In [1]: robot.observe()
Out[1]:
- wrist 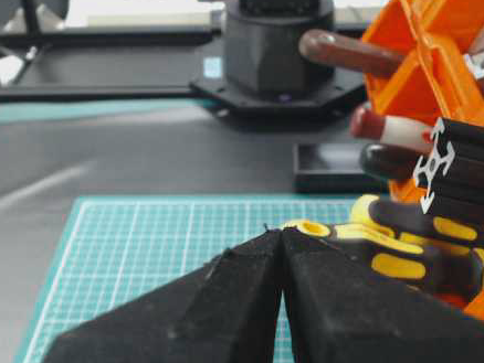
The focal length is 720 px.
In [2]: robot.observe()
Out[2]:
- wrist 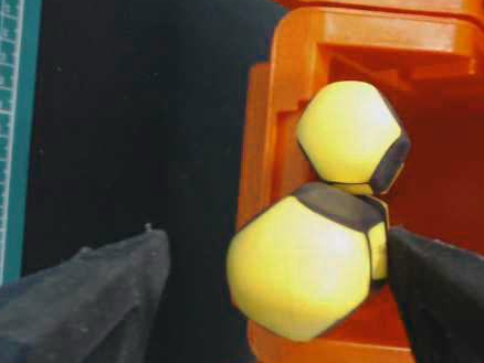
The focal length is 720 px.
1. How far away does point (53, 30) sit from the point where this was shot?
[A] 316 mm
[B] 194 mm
[A] 316 mm
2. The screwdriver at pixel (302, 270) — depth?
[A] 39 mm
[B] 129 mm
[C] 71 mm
[B] 129 mm
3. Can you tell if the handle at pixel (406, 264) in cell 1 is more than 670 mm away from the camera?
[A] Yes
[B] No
[B] No
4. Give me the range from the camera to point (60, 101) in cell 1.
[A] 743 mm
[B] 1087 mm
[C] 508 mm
[A] 743 mm
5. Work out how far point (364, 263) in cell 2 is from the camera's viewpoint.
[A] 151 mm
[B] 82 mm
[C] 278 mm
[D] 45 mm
[A] 151 mm
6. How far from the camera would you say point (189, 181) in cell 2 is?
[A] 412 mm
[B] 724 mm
[A] 412 mm
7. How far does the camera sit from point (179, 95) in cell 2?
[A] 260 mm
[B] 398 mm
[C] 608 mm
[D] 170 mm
[B] 398 mm
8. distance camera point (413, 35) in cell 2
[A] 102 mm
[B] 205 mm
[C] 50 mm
[B] 205 mm
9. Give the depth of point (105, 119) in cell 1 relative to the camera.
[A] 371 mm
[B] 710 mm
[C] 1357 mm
[B] 710 mm
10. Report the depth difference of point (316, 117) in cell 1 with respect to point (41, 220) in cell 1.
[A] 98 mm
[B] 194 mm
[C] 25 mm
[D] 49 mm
[A] 98 mm
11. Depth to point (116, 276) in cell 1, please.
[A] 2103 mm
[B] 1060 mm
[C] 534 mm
[C] 534 mm
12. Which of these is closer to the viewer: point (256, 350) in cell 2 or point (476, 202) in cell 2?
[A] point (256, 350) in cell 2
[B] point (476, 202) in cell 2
[A] point (256, 350) in cell 2
